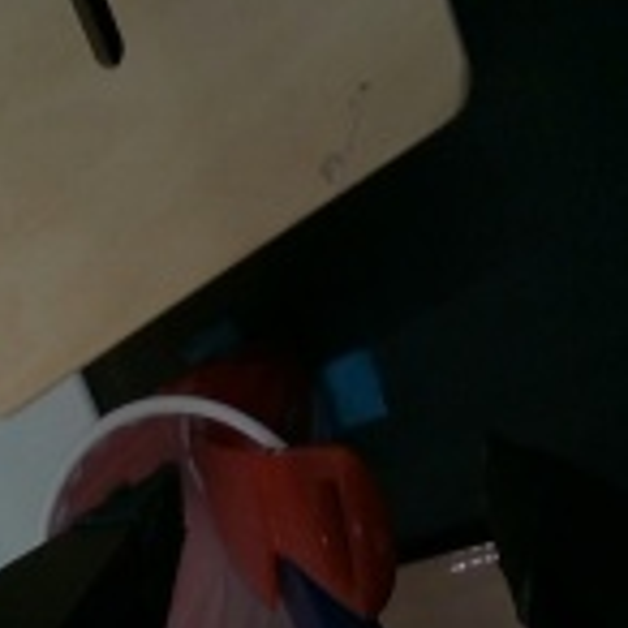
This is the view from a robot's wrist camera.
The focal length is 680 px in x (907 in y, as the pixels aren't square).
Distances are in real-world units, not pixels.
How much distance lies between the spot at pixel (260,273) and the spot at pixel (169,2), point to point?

It's about 5.3 in.

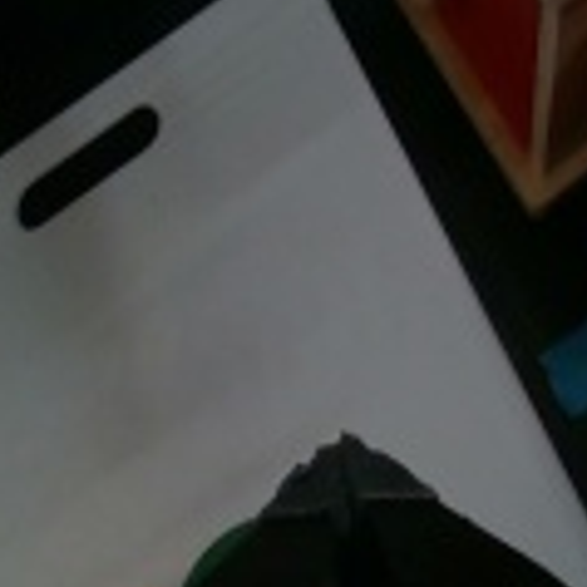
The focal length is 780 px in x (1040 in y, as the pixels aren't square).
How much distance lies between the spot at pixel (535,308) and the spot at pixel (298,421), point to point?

It's about 4.6 in.

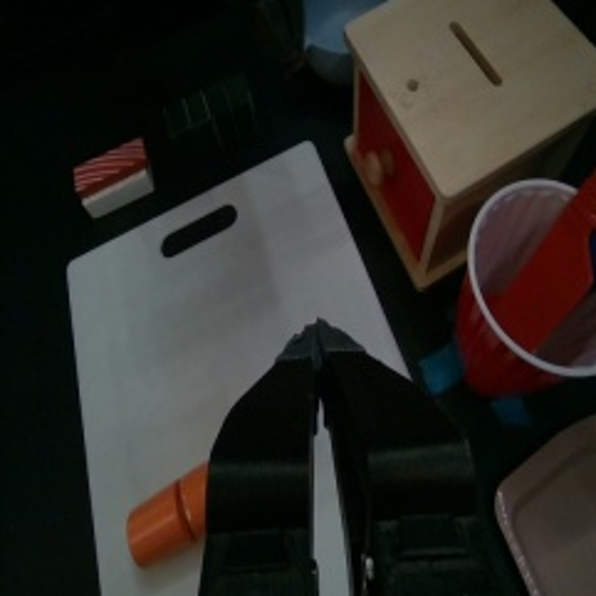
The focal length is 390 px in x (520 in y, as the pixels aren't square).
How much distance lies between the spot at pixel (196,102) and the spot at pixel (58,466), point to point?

It's about 12.4 in.

